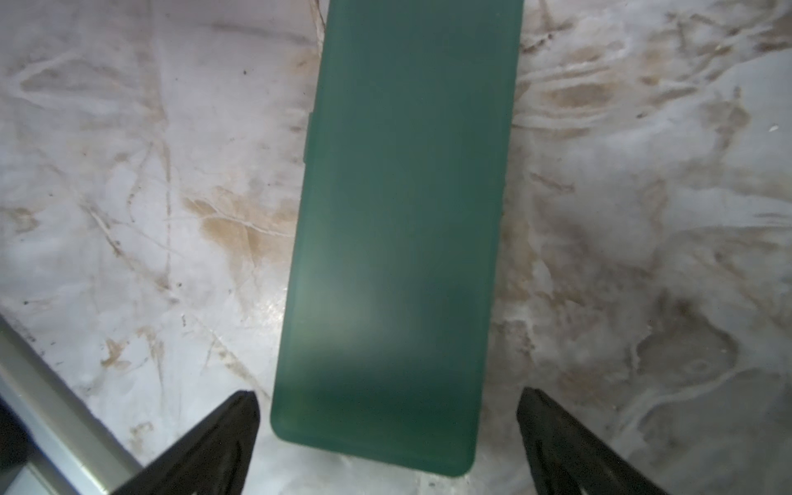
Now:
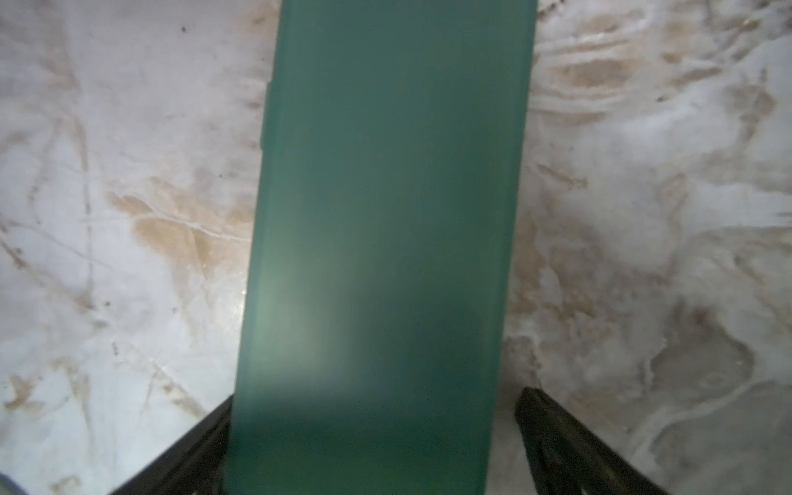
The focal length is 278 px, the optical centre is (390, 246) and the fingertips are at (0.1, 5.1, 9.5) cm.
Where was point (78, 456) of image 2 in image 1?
[153, 406]
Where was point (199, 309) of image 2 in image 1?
[249, 291]
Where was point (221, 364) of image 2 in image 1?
[265, 336]
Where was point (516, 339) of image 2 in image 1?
[512, 322]
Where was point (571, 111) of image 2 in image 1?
[559, 128]
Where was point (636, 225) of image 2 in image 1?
[620, 225]
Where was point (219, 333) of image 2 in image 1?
[264, 310]
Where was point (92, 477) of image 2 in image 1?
[162, 424]
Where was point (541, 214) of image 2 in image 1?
[533, 215]
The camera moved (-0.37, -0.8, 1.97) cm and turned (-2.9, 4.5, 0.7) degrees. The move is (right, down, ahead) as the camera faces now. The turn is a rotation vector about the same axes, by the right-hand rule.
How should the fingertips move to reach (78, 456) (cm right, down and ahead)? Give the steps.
Match in image 1: (153, 406)
Lens distortion: small
With the camera's turn undone = (153, 406) rotated by (2.9, -4.5, -0.7) degrees = (122, 402)
Shift in y = 402 - 456 = -54 px
Pixels from centre = 402 - 246 = 156 px
Depth = (focal length * move down - pixels from centre * move ahead) / shift = (278 * (-0.8) - 156 * 1.97) / (-54) = (-222.4 - 307.32) / (-54) = -529.72 / (-54) = 9.8 cm
Right of the camera ~ -11.0 cm
Down from the camera ~ 6.9 cm
Offset = (right, down, depth) - fingertips = (-11.0, 6.9, 9.8) - (0.1, 5.1, 9.5) = (-11.1, 1.8, 0.3) cm
Between the fingers? no
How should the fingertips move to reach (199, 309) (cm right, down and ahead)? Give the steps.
Match in image 1: (249, 291)
Lens distortion: small
With the camera's turn undone = (249, 291) rotated by (2.9, -4.5, -0.7) degrees = (222, 280)
Shift in y = 280 - 309 = -29 px
Pixels from centre = 280 - 246 = 34 px
Depth = (focal length * move down - pixels from centre * move ahead) / shift = (278 * (-0.8) - 34 * 1.97) / (-29) = (-222.4 - 66.98) / (-29) = -289.38 / (-29) = 10.0 cm
Right of the camera ~ -6.9 cm
Down from the camera ~ 2.1 cm
Offset = (right, down, depth) - fingertips = (-6.9, 2.1, 10.0) - (0.1, 5.1, 9.5) = (-7.0, -3.0, 0.5) cm
Between the fingers? no
